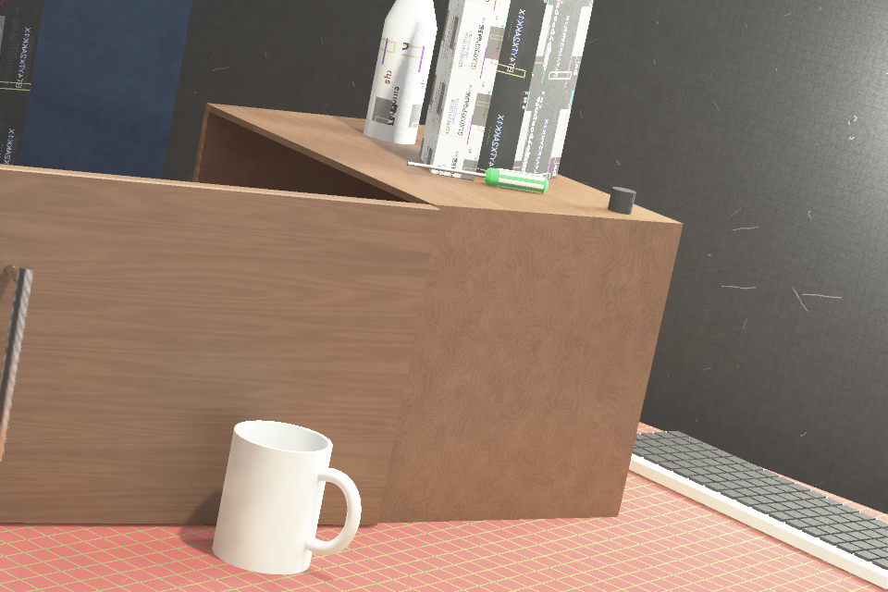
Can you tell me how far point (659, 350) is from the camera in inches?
92.31

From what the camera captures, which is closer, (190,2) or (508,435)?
(508,435)

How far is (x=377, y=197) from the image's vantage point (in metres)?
2.140

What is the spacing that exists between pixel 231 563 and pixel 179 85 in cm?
121.7

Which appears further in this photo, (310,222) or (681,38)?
(681,38)

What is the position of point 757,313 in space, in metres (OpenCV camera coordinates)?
(0.317, 0.017, 2.273)

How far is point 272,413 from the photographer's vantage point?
1688mm

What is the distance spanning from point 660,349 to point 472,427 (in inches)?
22.71

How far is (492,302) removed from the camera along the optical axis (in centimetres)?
178.1

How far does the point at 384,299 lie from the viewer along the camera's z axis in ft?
5.610

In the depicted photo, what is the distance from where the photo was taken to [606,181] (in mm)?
2374

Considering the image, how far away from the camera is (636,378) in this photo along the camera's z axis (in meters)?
1.892

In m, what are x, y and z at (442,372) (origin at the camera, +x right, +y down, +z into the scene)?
(-0.001, 0.060, 1.773)

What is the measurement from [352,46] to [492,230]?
856mm

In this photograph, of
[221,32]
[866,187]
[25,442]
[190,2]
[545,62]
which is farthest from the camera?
[190,2]

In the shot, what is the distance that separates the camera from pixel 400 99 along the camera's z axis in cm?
199.4

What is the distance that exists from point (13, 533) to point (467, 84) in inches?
21.30
